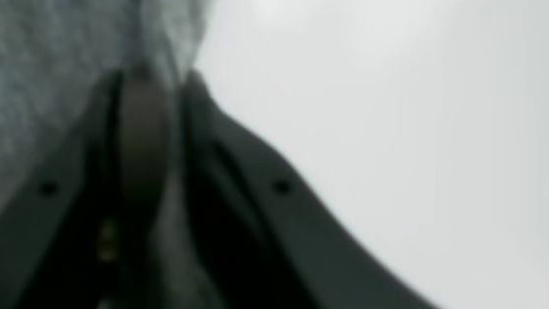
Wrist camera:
From this vantage point, how far off is pixel x=366, y=61? Answer in m. -> 0.148
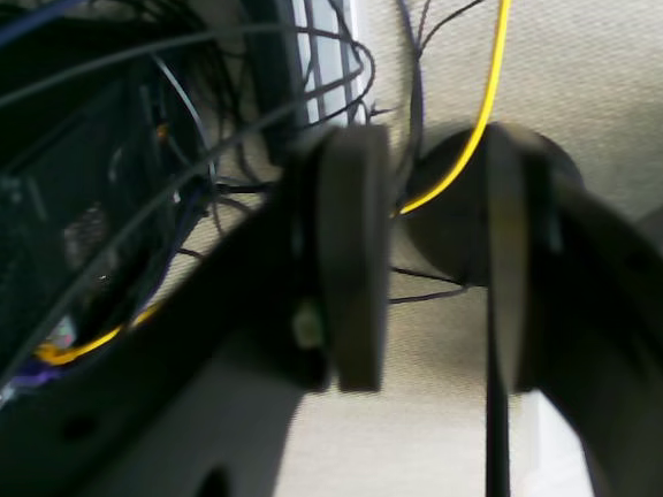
From this vantage point, how far off is pixel x=53, y=147? Answer in m. -> 0.513
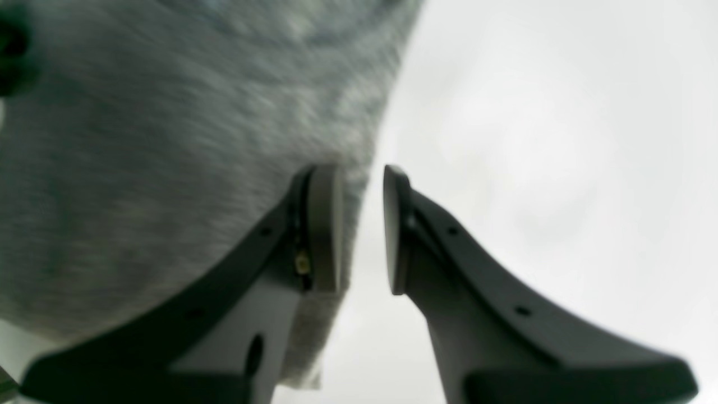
From this vantage point, how far off is pixel x=117, y=388? Answer in m. -> 0.038
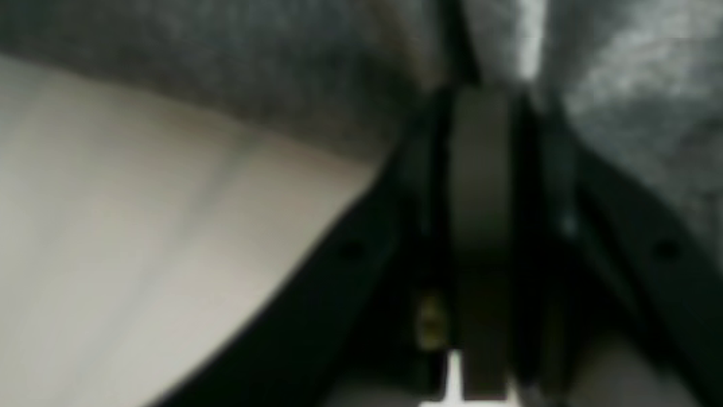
From this vantage point, how far off is pixel x=513, y=359? Answer in m. -> 0.100
